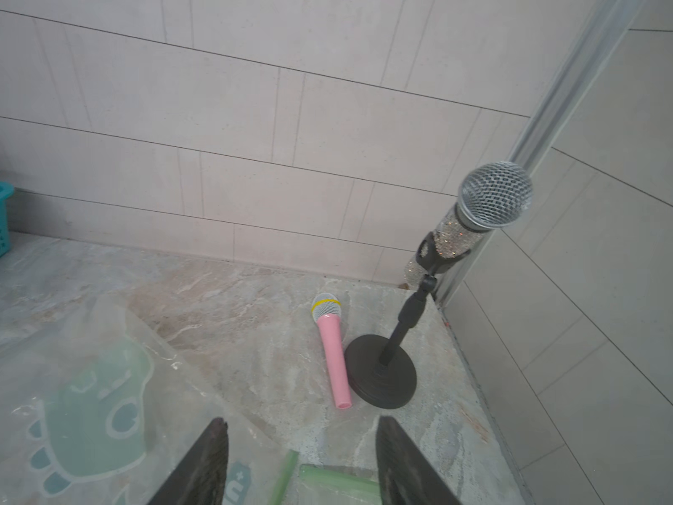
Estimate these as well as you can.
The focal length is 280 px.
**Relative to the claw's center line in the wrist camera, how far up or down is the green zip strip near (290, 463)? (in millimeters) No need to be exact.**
Down: 257mm.

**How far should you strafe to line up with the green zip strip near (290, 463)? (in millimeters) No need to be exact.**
Left: 15mm.

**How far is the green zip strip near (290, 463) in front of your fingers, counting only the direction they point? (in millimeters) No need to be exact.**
Roughly 142mm.

